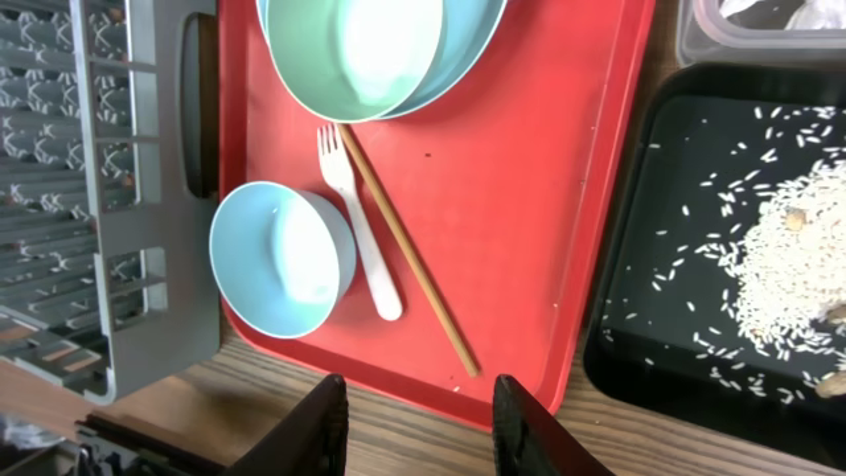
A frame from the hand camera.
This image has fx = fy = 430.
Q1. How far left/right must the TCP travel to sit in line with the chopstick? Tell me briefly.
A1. For the chopstick: 4.3 cm left.

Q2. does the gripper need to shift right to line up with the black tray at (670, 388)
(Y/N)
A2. Y

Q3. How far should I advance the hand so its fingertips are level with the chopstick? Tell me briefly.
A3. 23.7 cm in the pointing direction.

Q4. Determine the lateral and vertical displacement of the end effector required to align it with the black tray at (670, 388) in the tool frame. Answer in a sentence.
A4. You'd move 15.6 cm right and 12.5 cm down.

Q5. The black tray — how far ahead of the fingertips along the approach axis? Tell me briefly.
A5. Looks like 13.2 cm.

